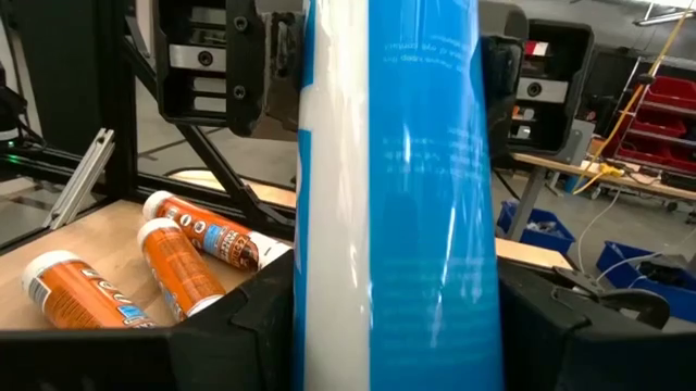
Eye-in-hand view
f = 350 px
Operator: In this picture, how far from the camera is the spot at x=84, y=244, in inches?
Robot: 16.5 in
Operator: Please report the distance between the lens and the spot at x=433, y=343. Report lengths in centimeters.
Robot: 6.5 cm
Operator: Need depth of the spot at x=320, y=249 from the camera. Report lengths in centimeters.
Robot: 7.1 cm
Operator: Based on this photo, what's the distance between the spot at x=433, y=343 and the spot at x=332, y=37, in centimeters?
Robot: 6.8 cm
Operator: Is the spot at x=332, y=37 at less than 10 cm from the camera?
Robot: yes
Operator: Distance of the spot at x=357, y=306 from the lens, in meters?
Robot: 0.066 m
